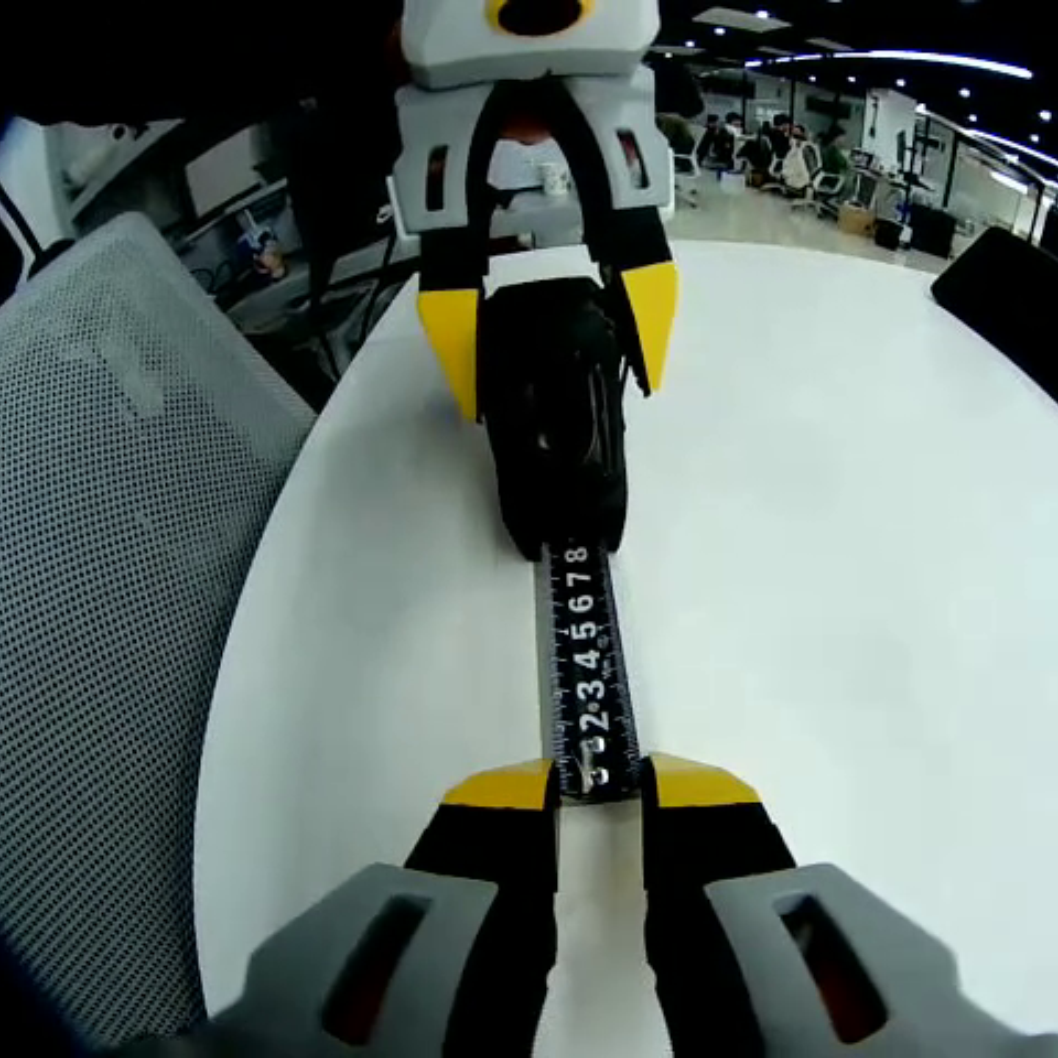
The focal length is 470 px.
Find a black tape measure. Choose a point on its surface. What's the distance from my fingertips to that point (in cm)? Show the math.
Where the fingertips would meet: pixel (602, 754), depth: about 12.5 cm
Black tape measure: pixel (591, 704), depth: about 13.0 cm
Ahead = object depth - fingertip depth = 13.0 - 12.5 = 0.5 cm
Right of the fingertips: about -0.3 cm
Down from the fingertips: about -1.4 cm
Distance = sqrt(ahead^2 + right^2 + down^2) = sqrt(0.5^2 + (-0.3)^2 + (-1.4)^2) = 1.5 cm
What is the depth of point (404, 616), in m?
0.16
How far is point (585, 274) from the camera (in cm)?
36.7
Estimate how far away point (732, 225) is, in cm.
298.2
